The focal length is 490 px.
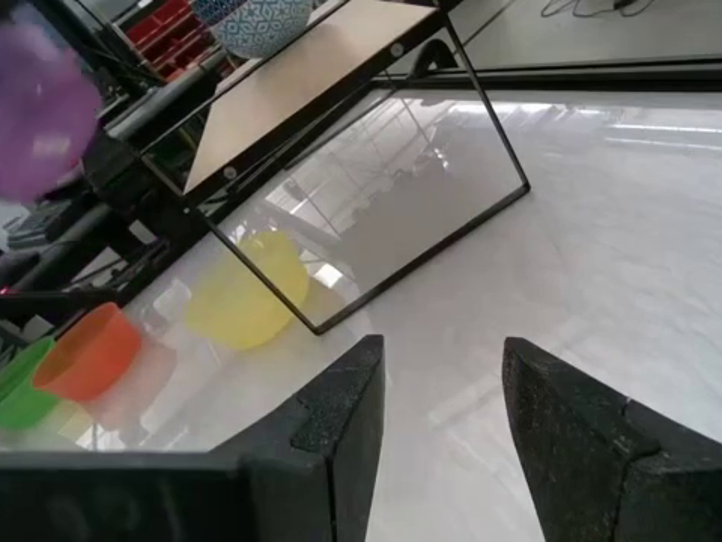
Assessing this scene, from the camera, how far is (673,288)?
0.267m

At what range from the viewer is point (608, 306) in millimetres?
285

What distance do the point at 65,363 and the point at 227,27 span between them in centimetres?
45.6

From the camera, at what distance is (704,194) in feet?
0.979

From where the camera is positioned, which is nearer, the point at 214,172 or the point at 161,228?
the point at 214,172

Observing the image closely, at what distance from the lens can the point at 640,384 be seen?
0.790ft

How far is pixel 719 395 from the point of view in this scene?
8.49 inches

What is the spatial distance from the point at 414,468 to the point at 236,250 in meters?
0.199

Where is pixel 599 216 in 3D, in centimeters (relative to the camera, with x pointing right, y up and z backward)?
(17.4, 4.0, -33.9)

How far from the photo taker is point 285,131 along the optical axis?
0.335m

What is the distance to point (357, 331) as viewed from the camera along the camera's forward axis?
1.329ft

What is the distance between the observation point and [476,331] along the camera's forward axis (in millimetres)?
331

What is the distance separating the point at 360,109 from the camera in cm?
82.3

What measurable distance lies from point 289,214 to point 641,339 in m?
0.490

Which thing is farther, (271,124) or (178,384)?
(178,384)

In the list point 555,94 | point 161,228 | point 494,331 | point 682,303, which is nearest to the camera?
point 682,303

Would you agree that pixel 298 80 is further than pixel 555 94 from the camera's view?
No

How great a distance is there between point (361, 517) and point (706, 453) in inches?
2.11

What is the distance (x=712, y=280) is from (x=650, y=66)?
0.253 m

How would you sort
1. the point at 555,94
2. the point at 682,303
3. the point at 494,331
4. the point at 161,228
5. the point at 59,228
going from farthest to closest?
the point at 59,228
the point at 161,228
the point at 555,94
the point at 494,331
the point at 682,303

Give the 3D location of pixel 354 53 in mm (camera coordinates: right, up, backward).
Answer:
(-4, 160, -356)

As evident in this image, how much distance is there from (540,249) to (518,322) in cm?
6.8

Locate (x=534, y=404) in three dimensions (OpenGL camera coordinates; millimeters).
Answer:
(30, -23, -81)
